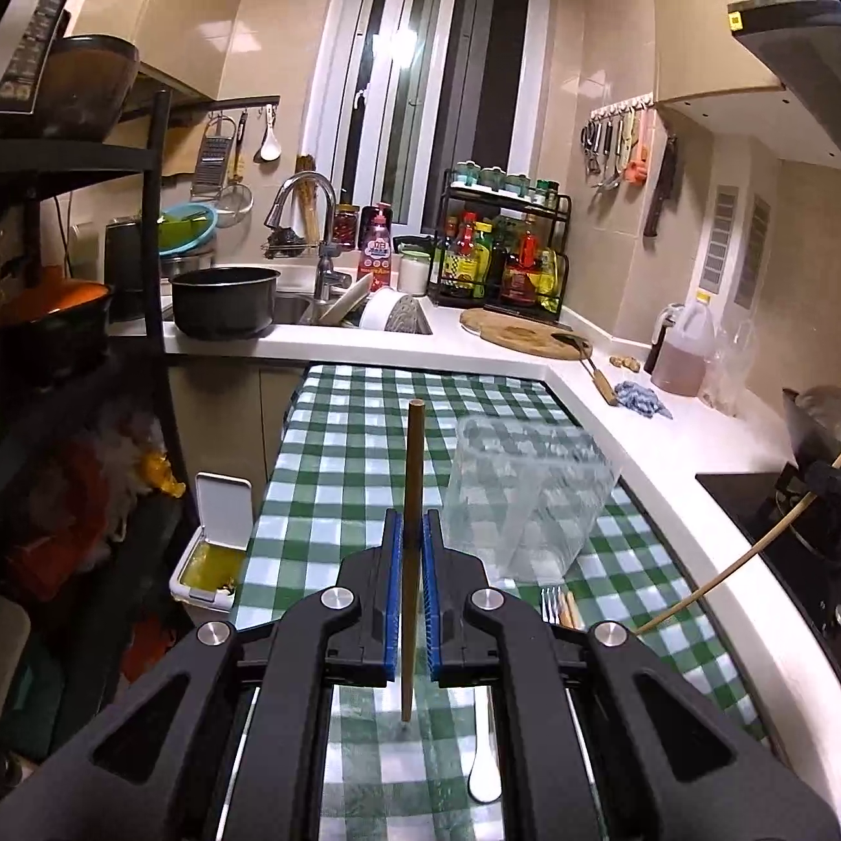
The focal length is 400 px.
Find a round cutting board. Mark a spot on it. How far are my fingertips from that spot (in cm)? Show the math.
Where the fingertips would meet: at (413, 524), depth ≈ 13.1 cm
Round cutting board: at (518, 334), depth ≈ 91.9 cm
Forward = object depth - fingertip depth = 91.9 - 13.1 = 78.8 cm
Right of the fingertips ≈ 25.2 cm
Down from the fingertips ≈ -24.3 cm
Distance = √(forward² + right² + down²) = √(78.8² + 25.2² + (-24.3)²) = 86.2 cm
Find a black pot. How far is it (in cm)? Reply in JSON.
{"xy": [224, 302], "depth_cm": 62.4}
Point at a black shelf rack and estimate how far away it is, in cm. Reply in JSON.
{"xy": [471, 200], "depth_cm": 105.8}
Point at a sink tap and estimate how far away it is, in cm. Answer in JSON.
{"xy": [328, 279], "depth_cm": 107.5}
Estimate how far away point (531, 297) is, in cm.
114.9
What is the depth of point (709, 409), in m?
0.76
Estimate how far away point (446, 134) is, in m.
1.10
